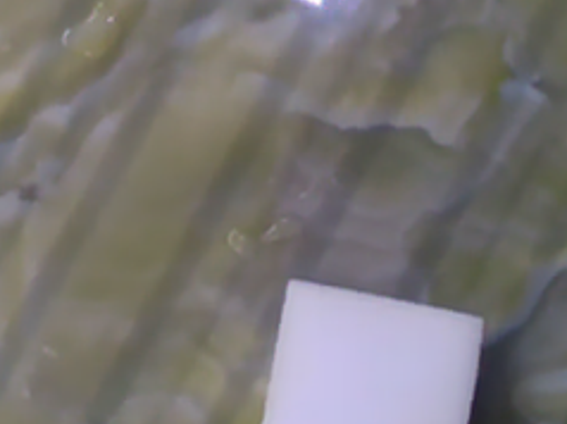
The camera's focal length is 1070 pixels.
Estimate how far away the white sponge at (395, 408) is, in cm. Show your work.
Real size ~ 6.8 cm
Opposite edges: (270, 385), (465, 422)
Apparent size = sqrt((465 - 270)**2 + (422 - 385)**2) = 198 px
Depth = focal length * real size / apparent size = 1070 * 6.8 / 198 = 36.7 cm
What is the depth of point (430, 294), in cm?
40.6
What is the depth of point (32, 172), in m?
0.396
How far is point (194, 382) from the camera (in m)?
0.396
